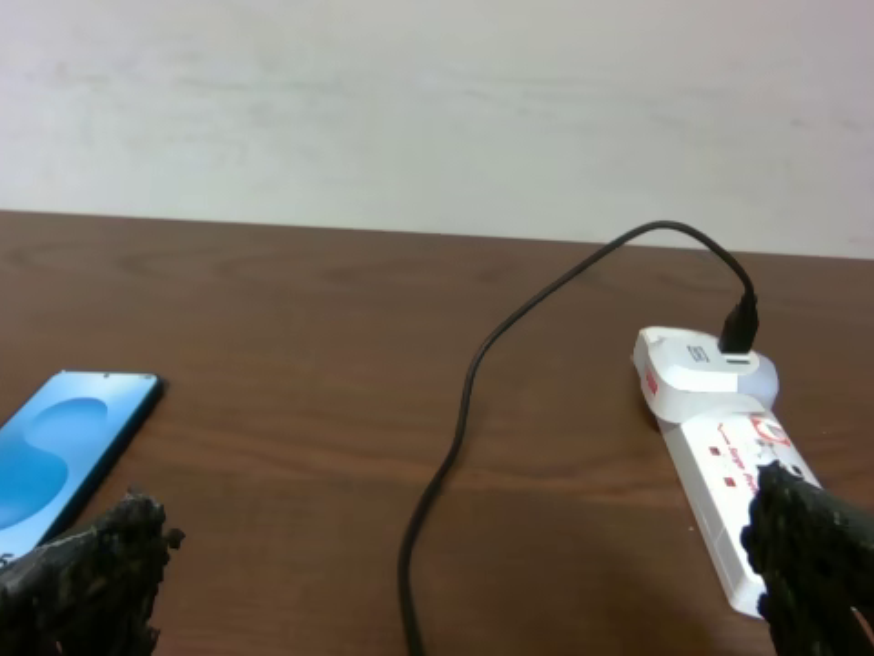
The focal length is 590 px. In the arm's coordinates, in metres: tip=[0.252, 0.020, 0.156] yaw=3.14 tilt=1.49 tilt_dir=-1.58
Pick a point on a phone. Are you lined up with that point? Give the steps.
Phone: at (10, 500)
Going straight down, the gripper lands: below the image
Offset right in the image ≈ -0.208 m
Offset up in the image ≈ 0.146 m
Image right, in the arm's axes = (cos(yaw), sin(yaw)) = (cos(3.14), sin(3.14)) = (-1.000, 0.002)
Image up, in the arm's axes = (-sin(yaw), cos(yaw)) = (-0.002, -1.000)
Move = offset right × image right + offset up × image up = -0.208 × (-1.000, 0.002) + 0.146 × (-0.002, -1.000) = (0.208, -0.146) m
Target = tip + move = (0.252, 0.020) + (0.208, -0.146) = (0.460, -0.126) m
Length of the move = √(0.208² + (-0.146)²) = 0.254 m
Lined up (within 0.02 m)? 0.254 ≥ 0.02, so no
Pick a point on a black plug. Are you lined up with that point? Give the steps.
Black plug: at (741, 321)
Going straight down, the gripper lands: below the image
Offset right in the image ≈ 0.171 m
Offset up in the image ≈ 0.220 m
Image right, in the arm's axes = (cos(yaw), sin(yaw)) = (cos(3.14), sin(3.14)) = (-1.000, 0.002)
Image up, in the arm's axes = (-sin(yaw), cos(yaw)) = (-0.002, -1.000)
Move = offset right × image right + offset up × image up = 0.171 × (-1.000, 0.002) + 0.220 × (-0.002, -1.000) = (-0.171, -0.220) m
Target = tip + move = (0.252, 0.020) + (-0.171, -0.220) = (0.081, -0.200) m
Length of the move = √((-0.171)² + (-0.220)²) = 0.279 m
Lined up (within 0.02 m)? 0.279 ≥ 0.02, so no
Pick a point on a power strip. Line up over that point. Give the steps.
Power strip: at (705, 390)
Going straight down, the gripper lands: below the image
Offset right in the image ≈ 0.150 m
Offset up in the image ≈ 0.197 m
Image right, in the arm's axes = (cos(yaw), sin(yaw)) = (cos(3.14), sin(3.14)) = (-1.000, 0.002)
Image up, in the arm's axes = (-sin(yaw), cos(yaw)) = (-0.002, -1.000)
Move = offset right × image right + offset up × image up = 0.150 × (-1.000, 0.002) + 0.197 × (-0.002, -1.000) = (-0.150, -0.197) m
Target = tip + move = (0.252, 0.020) + (-0.150, -0.197) = (0.102, -0.177) m
Length of the move = √((-0.150)² + (-0.197)²) = 0.248 m
Lined up before moving (within 0.02 m)? 0.248 ≥ 0.02, so no
